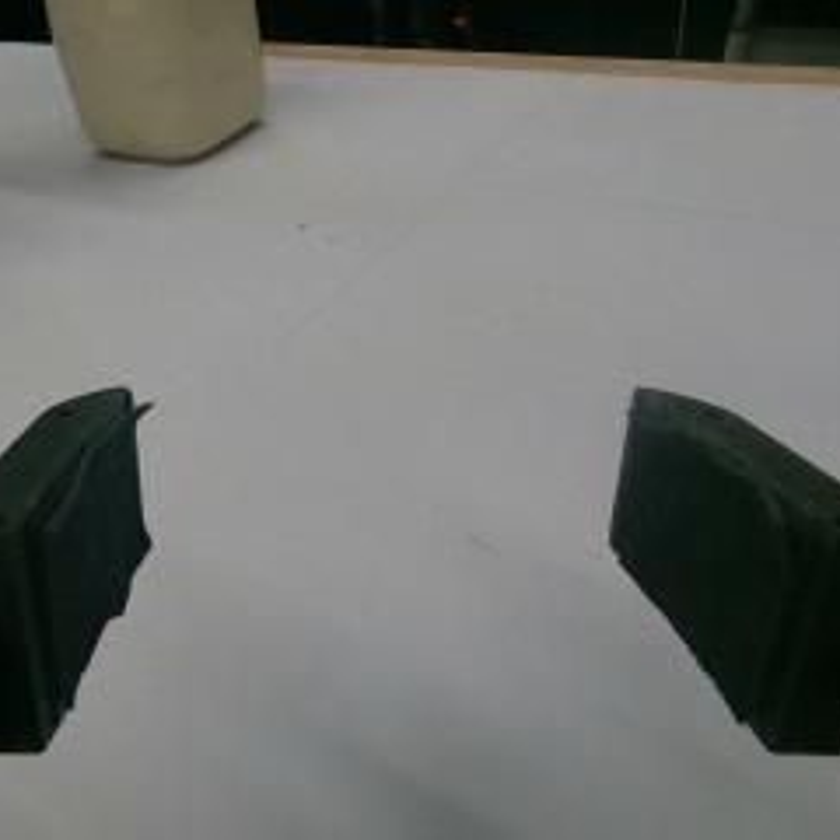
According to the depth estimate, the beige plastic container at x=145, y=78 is 34.3cm from the camera.
